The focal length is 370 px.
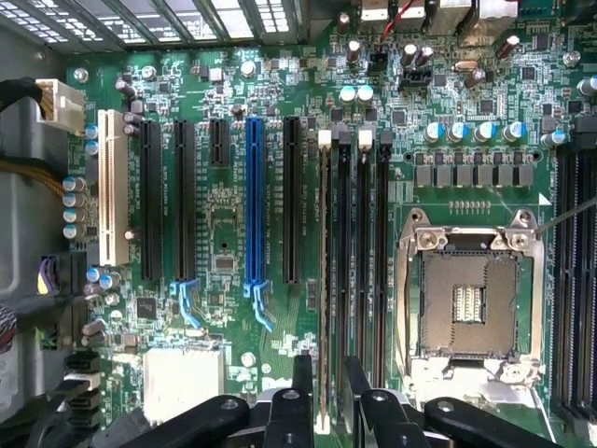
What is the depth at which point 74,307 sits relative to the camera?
0.208 m

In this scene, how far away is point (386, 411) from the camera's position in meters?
0.093

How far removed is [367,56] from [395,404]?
0.175 meters

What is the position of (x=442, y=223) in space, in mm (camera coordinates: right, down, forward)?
(79, -3, 200)

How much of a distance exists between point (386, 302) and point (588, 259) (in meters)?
0.107

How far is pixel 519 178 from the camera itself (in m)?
0.190

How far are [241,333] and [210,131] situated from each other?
0.116 metres

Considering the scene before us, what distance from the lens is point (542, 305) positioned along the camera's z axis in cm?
19.5

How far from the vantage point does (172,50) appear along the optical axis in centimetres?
21.1

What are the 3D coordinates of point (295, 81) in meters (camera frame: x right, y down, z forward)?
(-0.001, -0.082, 0.205)

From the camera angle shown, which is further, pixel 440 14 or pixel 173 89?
pixel 173 89

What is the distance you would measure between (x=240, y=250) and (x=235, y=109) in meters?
0.079

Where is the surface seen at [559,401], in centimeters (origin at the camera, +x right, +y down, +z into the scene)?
(13.9, 9.2, 19.4)

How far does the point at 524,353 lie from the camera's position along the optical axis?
0.196 m

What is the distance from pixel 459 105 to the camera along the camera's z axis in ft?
0.645

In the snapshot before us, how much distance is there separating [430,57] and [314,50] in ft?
0.203

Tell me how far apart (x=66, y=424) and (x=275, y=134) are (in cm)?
21.0

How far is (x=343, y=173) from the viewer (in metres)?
0.200

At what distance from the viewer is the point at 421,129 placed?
199 mm

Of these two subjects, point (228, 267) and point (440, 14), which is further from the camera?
point (228, 267)
